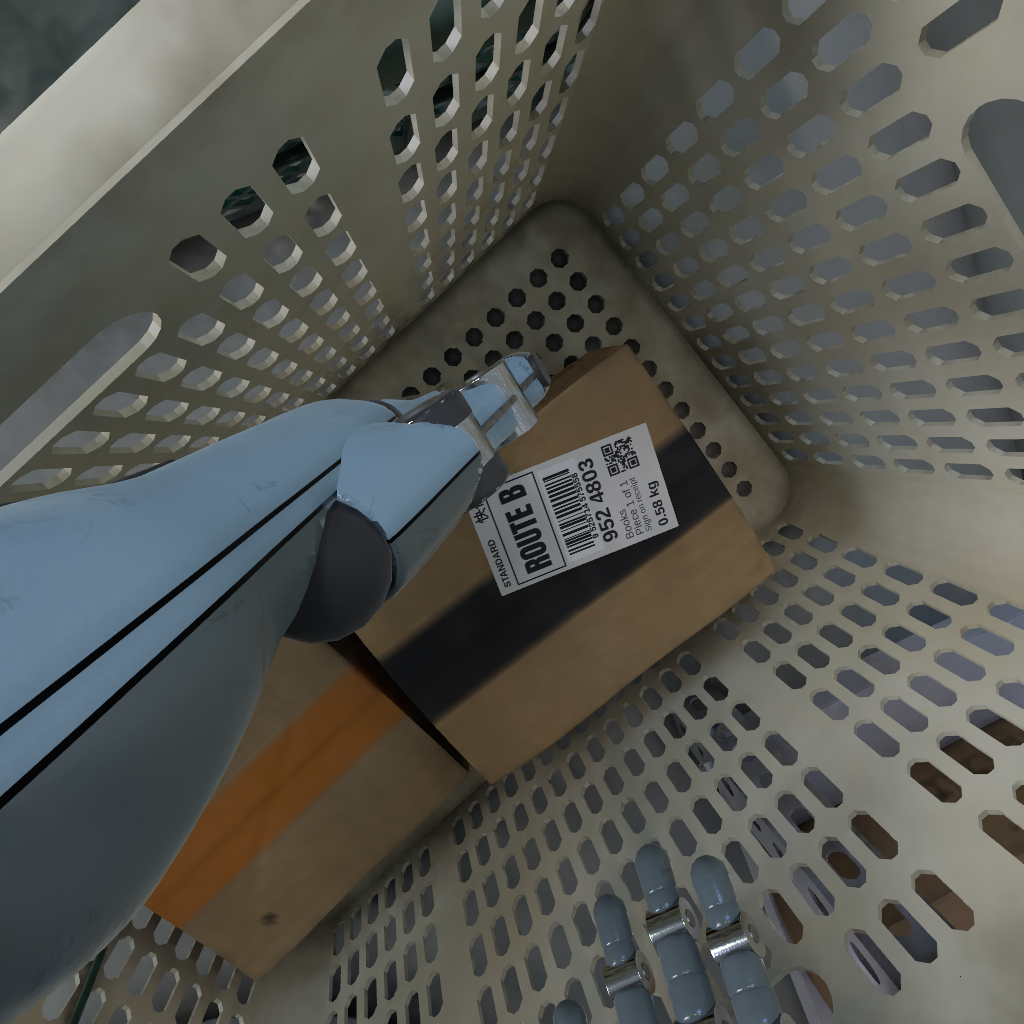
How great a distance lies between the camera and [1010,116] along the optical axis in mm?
410

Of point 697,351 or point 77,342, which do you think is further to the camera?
point 697,351

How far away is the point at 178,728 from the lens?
0.064m

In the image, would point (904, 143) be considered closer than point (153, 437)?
No

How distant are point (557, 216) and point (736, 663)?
1.007 feet

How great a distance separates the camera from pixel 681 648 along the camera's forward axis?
1.482 ft

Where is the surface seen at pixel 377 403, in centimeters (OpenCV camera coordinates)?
(-3.2, -2.6, 15.5)

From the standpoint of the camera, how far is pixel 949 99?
209 mm

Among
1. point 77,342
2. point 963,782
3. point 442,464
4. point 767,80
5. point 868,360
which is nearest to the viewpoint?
point 442,464

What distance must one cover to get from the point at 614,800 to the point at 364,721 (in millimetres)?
158

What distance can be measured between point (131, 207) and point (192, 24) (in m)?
0.037

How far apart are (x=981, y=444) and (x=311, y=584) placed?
0.331 metres

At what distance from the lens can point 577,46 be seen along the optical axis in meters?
0.253

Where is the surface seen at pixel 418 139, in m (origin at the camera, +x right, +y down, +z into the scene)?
(-0.031, -0.124, 0.217)

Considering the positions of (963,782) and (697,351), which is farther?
(697,351)

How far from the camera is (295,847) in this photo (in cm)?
39.6

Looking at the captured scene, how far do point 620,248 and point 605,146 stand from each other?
0.081 m

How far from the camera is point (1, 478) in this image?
0.195m

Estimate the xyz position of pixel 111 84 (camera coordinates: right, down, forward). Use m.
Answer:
(-0.078, -0.083, 0.127)

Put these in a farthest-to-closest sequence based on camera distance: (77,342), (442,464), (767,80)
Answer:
(767,80) → (77,342) → (442,464)

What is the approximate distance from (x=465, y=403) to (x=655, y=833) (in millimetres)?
307

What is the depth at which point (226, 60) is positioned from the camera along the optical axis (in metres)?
0.129

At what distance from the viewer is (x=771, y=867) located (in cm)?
30.4
